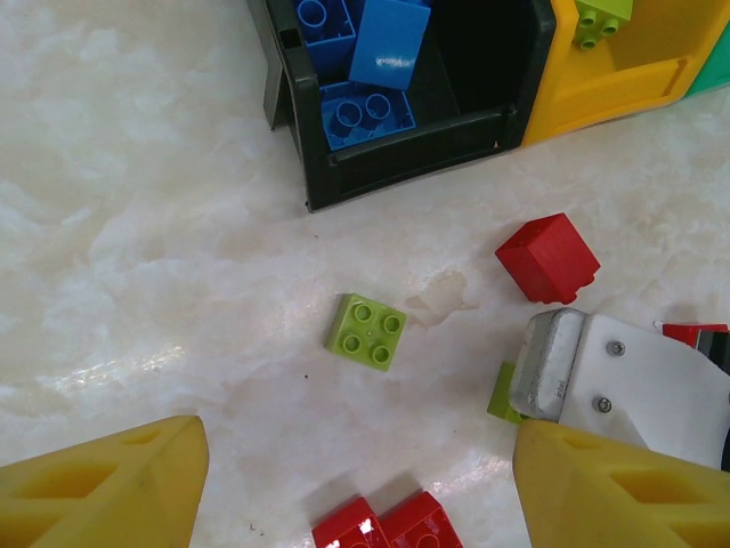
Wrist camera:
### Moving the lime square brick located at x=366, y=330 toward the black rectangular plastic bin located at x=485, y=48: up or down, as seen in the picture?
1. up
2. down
1.

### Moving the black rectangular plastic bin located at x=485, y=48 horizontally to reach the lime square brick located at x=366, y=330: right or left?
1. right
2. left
2.

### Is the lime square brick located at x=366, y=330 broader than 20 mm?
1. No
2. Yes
2.

